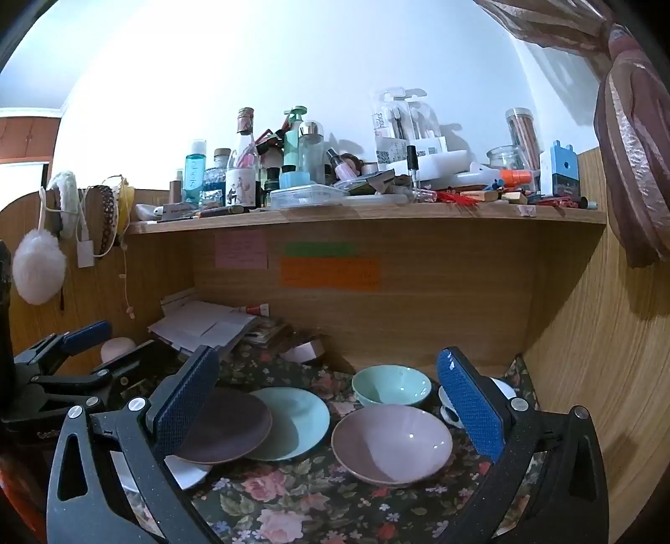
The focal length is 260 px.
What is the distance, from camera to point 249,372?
1.456ft

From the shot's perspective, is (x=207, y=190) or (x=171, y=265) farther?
(x=171, y=265)

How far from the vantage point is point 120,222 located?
348 mm

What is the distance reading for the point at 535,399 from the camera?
29.6 centimetres

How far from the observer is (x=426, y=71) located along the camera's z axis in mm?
378

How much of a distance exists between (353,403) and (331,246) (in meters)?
0.305

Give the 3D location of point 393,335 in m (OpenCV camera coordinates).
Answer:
(0.129, 0.115, 0.495)

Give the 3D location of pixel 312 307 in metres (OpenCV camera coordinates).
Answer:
(-0.034, 0.062, 0.536)

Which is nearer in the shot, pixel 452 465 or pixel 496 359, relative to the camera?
pixel 452 465

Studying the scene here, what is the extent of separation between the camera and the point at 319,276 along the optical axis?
51.8 cm

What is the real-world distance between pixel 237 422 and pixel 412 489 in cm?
28.5

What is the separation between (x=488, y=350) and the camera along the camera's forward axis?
0.440 metres

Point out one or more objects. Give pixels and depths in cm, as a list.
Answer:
- floral cloth (302, 498): 23.4 cm
- green plate (293, 423): 38.4 cm
- pink bowl (390, 444): 31.8 cm
- purple plate (226, 427): 34.9 cm

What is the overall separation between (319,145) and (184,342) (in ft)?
1.344

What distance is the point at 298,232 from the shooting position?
1.679 feet

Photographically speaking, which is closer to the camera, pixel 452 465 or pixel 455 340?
pixel 452 465

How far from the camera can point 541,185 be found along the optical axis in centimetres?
26.2

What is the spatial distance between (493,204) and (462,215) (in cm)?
3.8
